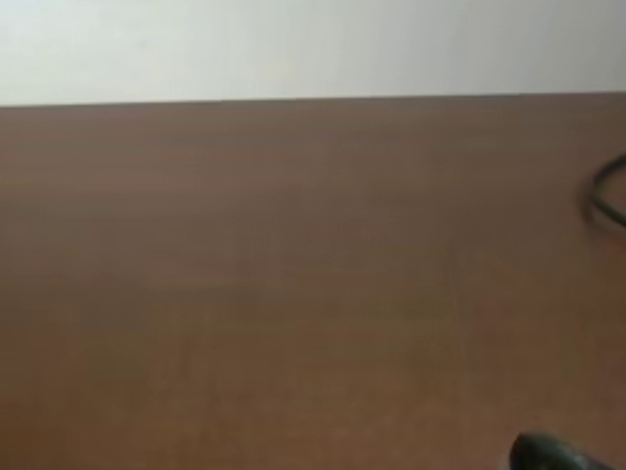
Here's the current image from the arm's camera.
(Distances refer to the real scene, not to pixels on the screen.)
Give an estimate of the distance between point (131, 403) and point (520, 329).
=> 19.1cm
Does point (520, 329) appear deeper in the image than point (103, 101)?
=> no
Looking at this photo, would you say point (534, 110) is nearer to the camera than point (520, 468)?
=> no
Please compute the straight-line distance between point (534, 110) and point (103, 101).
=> 33.8cm
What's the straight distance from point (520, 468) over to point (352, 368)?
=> 26.8cm
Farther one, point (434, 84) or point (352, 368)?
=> point (434, 84)
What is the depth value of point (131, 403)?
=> 33.6cm
